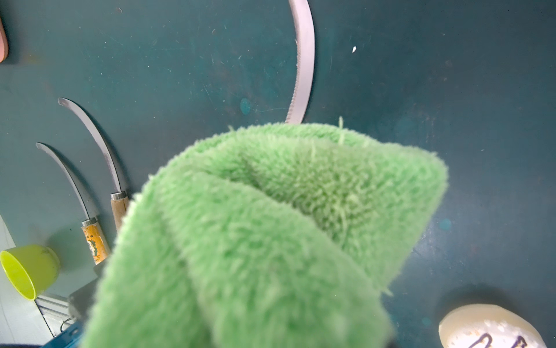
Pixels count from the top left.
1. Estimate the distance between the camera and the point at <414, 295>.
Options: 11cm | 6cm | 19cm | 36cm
19cm
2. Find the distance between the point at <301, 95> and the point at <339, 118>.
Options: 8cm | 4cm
4cm
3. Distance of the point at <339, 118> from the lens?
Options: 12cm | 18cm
18cm
